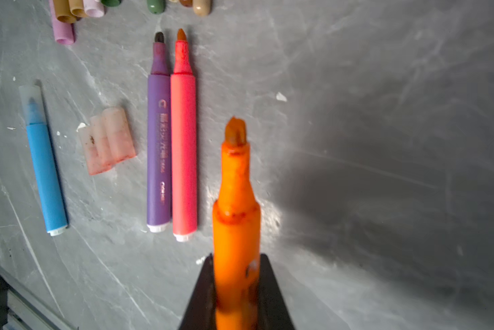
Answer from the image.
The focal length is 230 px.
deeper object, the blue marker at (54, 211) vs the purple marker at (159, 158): blue marker
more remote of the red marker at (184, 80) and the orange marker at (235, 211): red marker
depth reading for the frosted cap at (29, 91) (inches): 8
